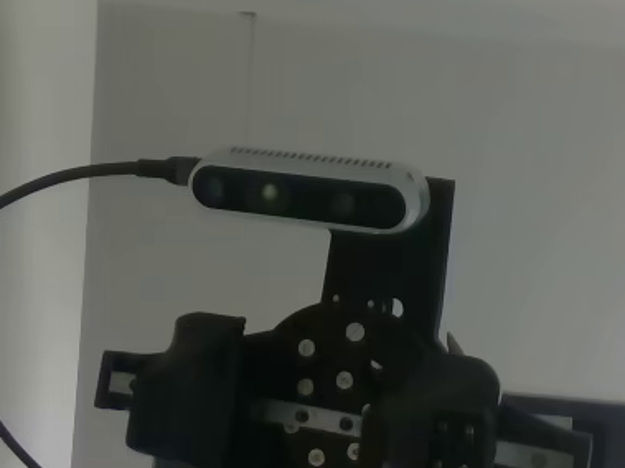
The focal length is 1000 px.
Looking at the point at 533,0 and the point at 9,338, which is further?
the point at 533,0

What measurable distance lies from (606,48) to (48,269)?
497mm

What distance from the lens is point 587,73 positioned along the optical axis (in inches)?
33.43

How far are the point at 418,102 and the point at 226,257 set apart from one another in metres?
0.208

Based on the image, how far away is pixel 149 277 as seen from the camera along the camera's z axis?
33.22 inches

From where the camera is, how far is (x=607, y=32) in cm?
80.2

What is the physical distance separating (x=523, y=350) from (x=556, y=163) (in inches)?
6.36

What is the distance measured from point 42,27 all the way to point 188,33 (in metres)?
0.205

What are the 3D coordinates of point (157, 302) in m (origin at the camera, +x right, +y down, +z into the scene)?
(-0.131, 0.058, 0.844)

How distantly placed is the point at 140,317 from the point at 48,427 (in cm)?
15.8

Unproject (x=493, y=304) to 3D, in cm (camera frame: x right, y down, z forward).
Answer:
(15.5, 6.0, 86.2)

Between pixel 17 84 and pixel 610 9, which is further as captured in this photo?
pixel 610 9

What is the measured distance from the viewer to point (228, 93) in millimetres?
844

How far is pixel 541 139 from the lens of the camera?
853mm

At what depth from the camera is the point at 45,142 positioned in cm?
67.0

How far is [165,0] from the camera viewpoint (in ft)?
2.617

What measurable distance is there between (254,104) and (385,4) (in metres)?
0.146

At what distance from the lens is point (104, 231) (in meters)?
0.836

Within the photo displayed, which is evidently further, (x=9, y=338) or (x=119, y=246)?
(x=119, y=246)

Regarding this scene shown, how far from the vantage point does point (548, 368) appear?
867mm

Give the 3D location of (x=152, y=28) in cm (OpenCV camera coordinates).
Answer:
(-13.3, -17.1, 83.6)
